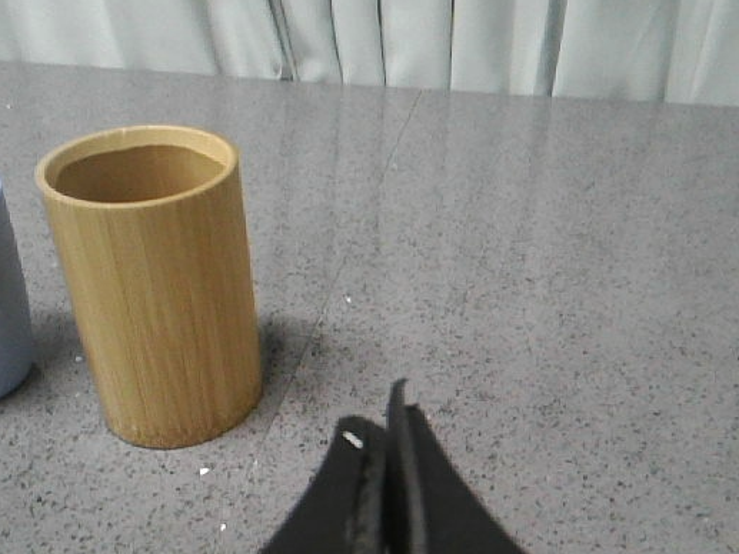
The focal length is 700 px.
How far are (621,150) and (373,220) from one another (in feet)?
0.830

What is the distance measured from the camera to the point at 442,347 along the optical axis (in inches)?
15.68

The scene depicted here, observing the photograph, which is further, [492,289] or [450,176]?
[450,176]

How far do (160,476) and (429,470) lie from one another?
26.0 centimetres

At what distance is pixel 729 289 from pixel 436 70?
0.420 metres

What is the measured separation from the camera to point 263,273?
1.521ft

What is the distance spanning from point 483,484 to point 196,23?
2.141ft

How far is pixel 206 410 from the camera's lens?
330mm

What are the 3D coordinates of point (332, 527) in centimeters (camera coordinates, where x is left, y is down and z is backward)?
(0.4, 2.8, -8.0)

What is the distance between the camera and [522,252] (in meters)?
0.486

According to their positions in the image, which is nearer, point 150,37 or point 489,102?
point 489,102

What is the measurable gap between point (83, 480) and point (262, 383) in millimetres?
96

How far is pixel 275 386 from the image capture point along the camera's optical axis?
37.2cm

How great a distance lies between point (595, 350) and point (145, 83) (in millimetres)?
601

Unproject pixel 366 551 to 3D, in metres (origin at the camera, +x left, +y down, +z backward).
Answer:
(0.000, 0.029, -0.076)

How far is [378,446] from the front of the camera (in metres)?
0.100

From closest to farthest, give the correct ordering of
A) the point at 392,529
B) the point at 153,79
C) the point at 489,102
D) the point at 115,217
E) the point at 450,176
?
the point at 392,529 → the point at 115,217 → the point at 450,176 → the point at 489,102 → the point at 153,79

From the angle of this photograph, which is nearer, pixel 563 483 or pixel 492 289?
pixel 563 483

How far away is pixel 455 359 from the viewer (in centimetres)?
39.0

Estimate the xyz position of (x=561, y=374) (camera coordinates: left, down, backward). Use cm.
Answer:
(-10.3, 5.2, -37.8)

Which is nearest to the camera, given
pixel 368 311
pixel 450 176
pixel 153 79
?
pixel 368 311

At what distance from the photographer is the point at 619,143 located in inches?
25.31

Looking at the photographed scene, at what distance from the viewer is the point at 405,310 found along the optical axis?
42.9cm
